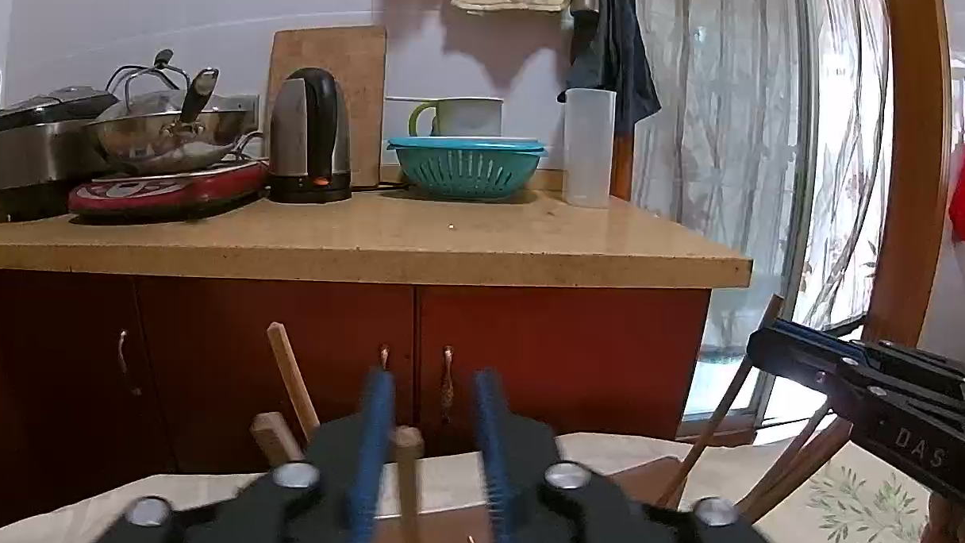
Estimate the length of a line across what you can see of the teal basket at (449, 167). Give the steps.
True span ≈ 22.8 cm
Edge pixels: (402, 167), (535, 170)
Apparent span = √((535 - 402)² + (170 - 167)²) = 133 px
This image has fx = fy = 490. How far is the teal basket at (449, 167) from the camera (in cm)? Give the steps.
Depth = focal length × true span / apparent span = 490 × 22.8 / 133 = 84.0 cm
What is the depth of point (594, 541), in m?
0.062
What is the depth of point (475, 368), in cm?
55.7
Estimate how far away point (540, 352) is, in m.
0.552
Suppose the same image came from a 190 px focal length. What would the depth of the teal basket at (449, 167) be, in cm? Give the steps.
Depth = focal length × true span / apparent span = 190 × 22.8 / 133 = 32.6 cm
